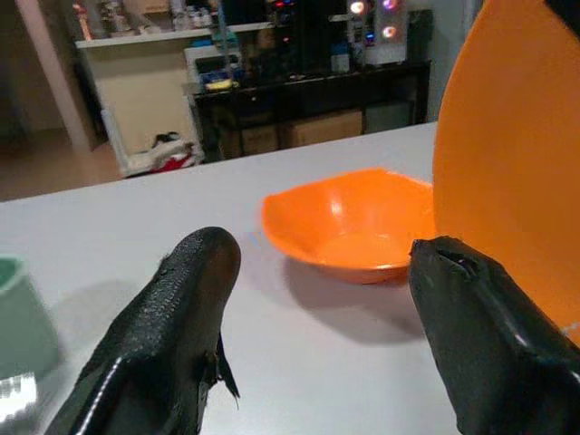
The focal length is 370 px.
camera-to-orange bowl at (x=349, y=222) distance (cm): 42
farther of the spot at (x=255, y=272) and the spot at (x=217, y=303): spot at (x=255, y=272)
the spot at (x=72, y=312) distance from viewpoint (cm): 35
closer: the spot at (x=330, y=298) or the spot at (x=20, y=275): spot at (x=20, y=275)
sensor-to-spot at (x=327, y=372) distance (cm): 26
